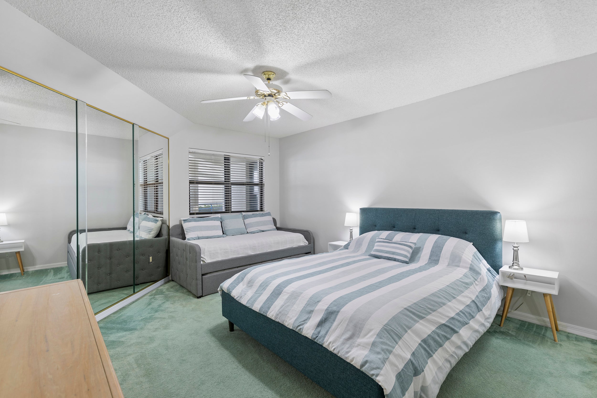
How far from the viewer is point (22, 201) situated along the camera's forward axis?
2.08m

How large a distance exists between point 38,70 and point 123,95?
82cm

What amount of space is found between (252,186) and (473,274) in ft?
12.7

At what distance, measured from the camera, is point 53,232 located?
2.32m

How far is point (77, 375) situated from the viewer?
716mm

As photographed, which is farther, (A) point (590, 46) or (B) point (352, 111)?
(B) point (352, 111)

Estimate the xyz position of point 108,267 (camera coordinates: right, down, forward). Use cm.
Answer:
(-209, 75, 302)

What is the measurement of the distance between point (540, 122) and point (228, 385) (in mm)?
3505

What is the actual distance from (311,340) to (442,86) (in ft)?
9.51

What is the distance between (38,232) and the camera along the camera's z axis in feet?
7.27

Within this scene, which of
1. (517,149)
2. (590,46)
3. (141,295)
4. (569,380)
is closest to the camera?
(569,380)

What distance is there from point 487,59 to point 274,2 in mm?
1969

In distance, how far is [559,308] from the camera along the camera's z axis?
2562 millimetres

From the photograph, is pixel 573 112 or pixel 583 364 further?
pixel 573 112

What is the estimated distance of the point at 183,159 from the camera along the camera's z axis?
436 centimetres

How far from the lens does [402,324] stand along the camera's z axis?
1546 mm

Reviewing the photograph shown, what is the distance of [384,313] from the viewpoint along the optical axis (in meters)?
1.59

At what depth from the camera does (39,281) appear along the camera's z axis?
218cm

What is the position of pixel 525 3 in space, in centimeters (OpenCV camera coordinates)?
(143, -123, 173)

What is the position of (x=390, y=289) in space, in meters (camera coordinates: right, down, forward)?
(0.65, 0.64, 1.95)

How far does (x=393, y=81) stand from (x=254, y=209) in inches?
134

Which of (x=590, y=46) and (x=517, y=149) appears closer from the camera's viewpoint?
(x=590, y=46)

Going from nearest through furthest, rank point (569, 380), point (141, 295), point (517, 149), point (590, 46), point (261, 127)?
point (569, 380) → point (590, 46) → point (517, 149) → point (141, 295) → point (261, 127)
